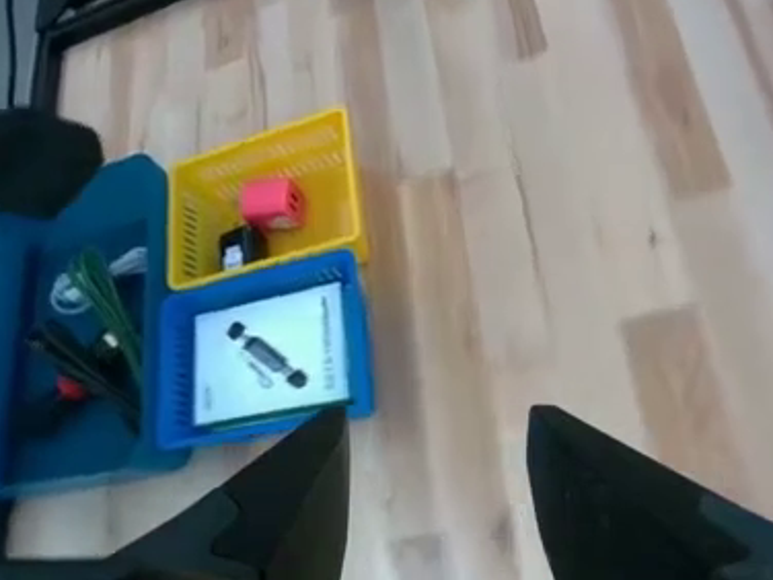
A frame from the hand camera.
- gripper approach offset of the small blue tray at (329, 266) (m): 0.349
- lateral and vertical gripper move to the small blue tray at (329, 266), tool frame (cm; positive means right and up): (-4.8, -6.6)
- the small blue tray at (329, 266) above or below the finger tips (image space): above
